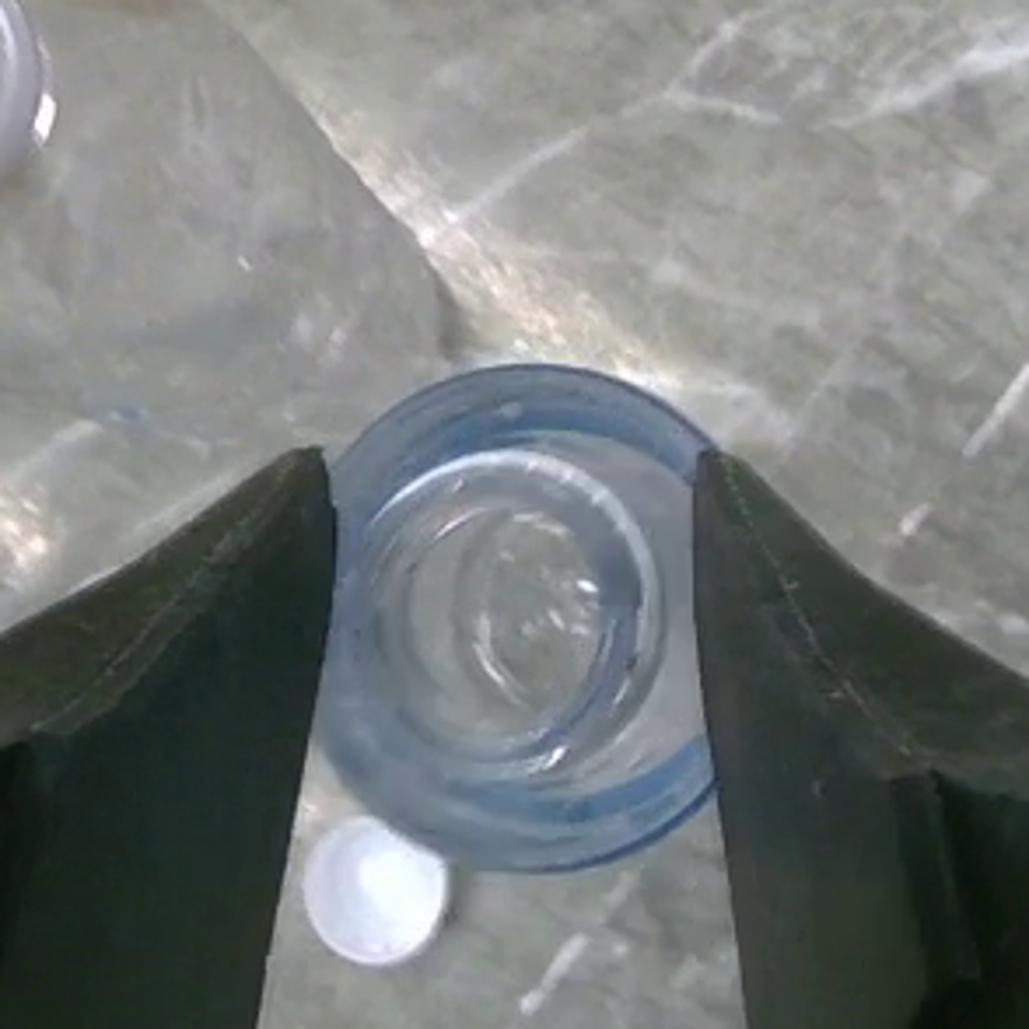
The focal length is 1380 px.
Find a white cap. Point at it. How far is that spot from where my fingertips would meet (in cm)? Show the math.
Where the fingertips would meet: at (504, 489), depth ≈ 14.9 cm
White cap: at (376, 894), depth ≈ 31.1 cm
Forward = object depth - fingertip depth = 31.1 - 14.9 = 16.2 cm
Right of the fingertips ≈ -3.5 cm
Down from the fingertips ≈ 11.2 cm
Distance = sqrt(forward^2 + right^2 + down^2) = sqrt(16.2^2 + (-3.5)^2 + 11.2^2) = 20.0 cm
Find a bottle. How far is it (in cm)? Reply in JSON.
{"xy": [82, 194], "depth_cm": 16.4}
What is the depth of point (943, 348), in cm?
32.8
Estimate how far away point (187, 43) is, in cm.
18.6
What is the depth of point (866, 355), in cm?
32.9
